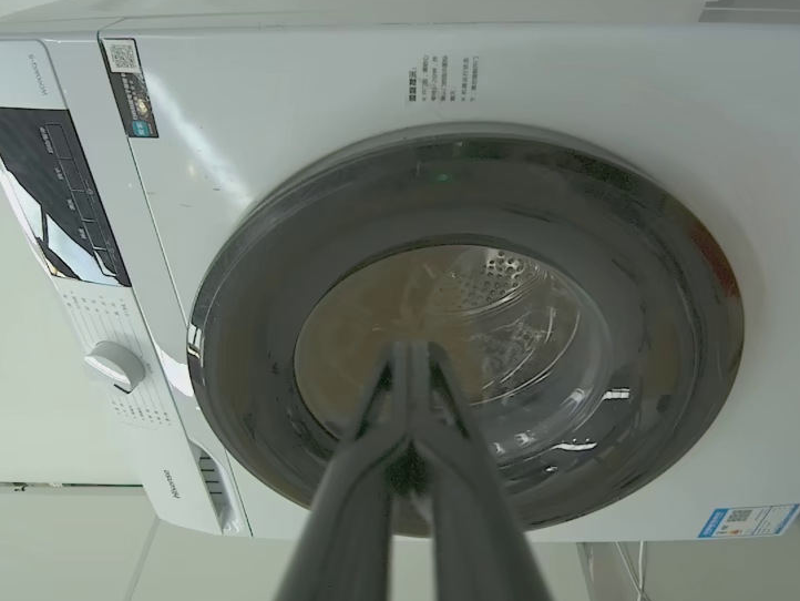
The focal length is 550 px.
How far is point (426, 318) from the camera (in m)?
0.55
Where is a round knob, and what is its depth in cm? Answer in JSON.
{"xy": [114, 364], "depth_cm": 52.7}
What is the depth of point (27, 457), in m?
1.70
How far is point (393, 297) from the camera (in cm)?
52.8
